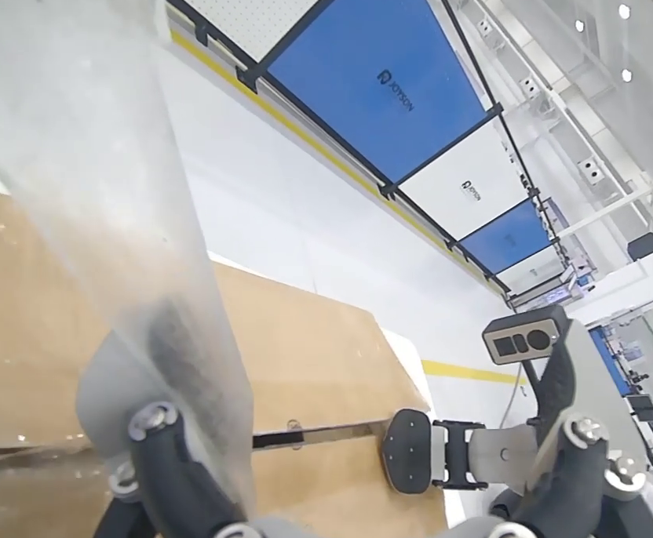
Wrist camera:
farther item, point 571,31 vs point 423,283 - point 571,31
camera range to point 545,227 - 4.24 meters
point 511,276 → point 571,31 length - 5.09 meters
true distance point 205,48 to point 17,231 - 2.33 meters
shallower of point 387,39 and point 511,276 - point 387,39
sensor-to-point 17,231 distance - 0.18 meters
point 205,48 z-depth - 2.14 meters
